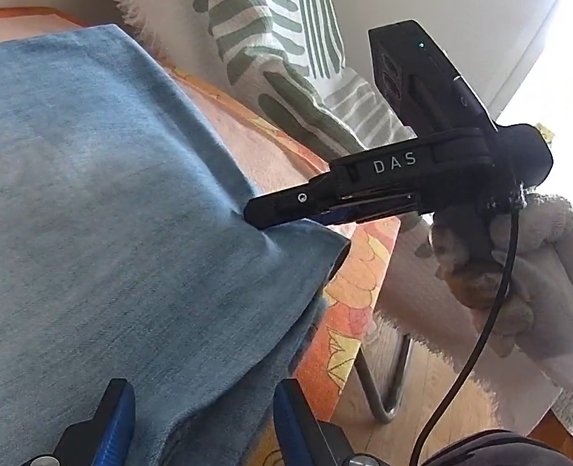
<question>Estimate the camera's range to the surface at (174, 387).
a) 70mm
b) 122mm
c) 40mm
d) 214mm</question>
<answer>b</answer>
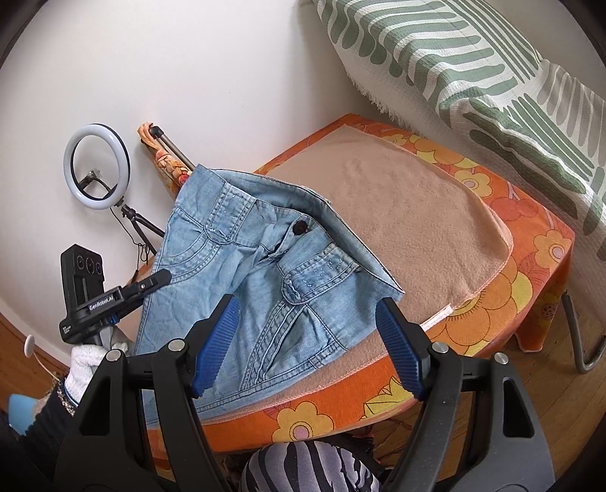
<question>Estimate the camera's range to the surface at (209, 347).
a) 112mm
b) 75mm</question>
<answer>b</answer>
